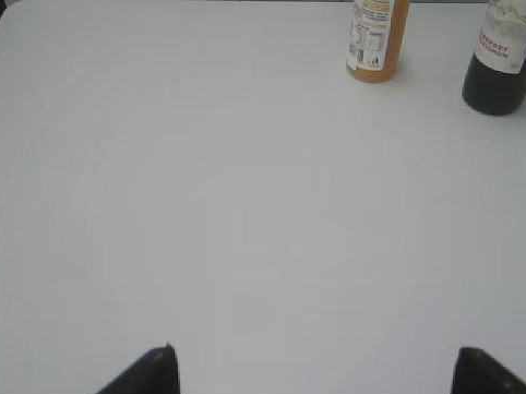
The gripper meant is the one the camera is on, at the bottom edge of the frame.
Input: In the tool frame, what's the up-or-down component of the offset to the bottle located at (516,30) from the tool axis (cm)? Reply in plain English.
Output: Target offset 8cm up.
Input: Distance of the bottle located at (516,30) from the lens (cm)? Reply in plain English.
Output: I'd estimate 45cm.
